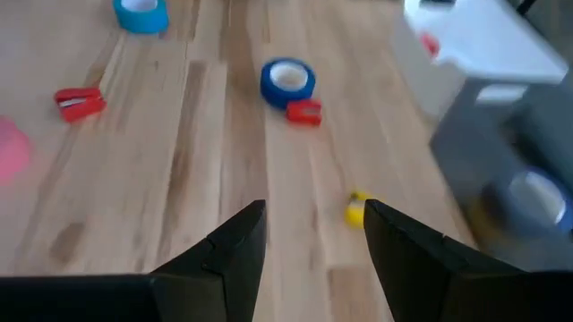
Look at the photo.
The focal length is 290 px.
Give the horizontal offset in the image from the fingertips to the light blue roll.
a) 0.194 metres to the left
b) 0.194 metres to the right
a

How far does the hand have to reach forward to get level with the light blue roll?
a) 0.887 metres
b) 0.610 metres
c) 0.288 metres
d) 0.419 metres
c

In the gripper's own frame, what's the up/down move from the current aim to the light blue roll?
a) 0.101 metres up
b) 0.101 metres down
a

